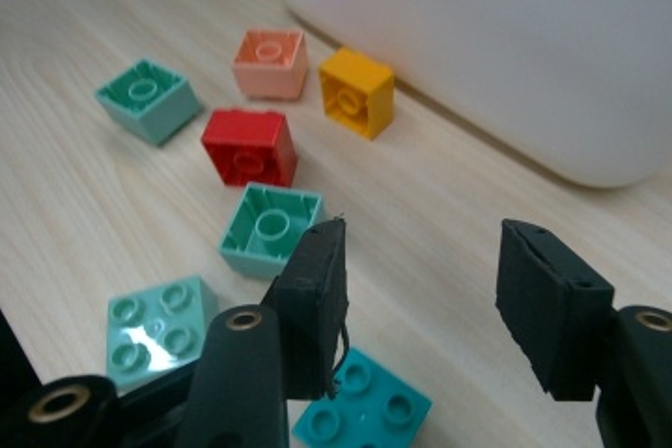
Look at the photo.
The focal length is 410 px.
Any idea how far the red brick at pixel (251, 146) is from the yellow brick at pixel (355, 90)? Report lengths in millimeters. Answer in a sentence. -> Measured in 3D, the distance from the red brick at pixel (251, 146) to the yellow brick at pixel (355, 90) is 56 mm.
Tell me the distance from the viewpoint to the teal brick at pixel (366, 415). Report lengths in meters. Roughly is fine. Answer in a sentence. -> The teal brick at pixel (366, 415) has a depth from the camera of 0.12 m.
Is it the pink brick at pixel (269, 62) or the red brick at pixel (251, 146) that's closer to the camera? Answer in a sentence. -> Of the pink brick at pixel (269, 62) and the red brick at pixel (251, 146), the shallower in depth is the red brick.
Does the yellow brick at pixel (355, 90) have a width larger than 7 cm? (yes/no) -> no
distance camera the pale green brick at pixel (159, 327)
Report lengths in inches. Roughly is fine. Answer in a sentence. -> The pale green brick at pixel (159, 327) lies at roughly 5 in from the camera.
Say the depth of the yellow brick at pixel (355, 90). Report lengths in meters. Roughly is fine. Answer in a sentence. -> The yellow brick at pixel (355, 90) appears at a camera distance of 0.19 m.
